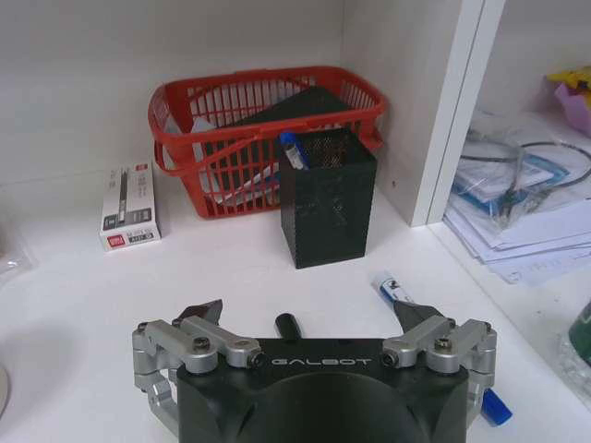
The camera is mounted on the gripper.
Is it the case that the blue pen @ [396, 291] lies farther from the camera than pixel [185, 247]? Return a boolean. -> false
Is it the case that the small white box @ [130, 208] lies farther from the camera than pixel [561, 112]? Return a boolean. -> false
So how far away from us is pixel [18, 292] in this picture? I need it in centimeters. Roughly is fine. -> around 33 centimeters
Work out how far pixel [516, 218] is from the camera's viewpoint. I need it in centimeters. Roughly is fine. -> around 37 centimeters
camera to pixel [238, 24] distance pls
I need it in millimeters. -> around 434 millimeters
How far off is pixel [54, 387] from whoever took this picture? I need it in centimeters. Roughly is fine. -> around 26 centimeters
